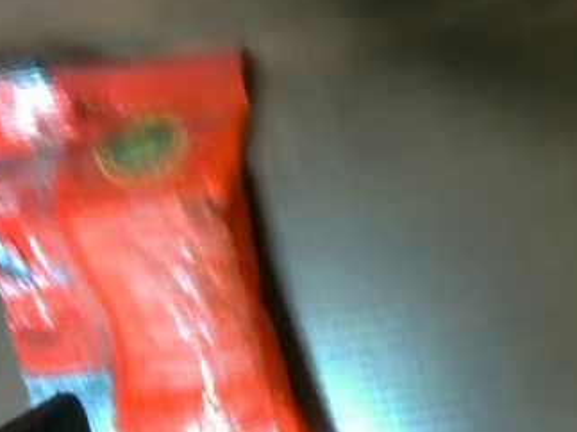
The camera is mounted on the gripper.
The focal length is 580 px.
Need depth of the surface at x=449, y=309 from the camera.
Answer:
0.207 meters.
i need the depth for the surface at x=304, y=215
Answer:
0.213 meters.
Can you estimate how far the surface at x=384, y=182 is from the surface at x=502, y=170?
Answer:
0.042 meters.
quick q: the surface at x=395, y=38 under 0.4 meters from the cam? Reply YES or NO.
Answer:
YES.
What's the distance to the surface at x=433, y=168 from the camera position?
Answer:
0.203 meters.
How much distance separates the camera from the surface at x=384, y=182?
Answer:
0.207 meters.
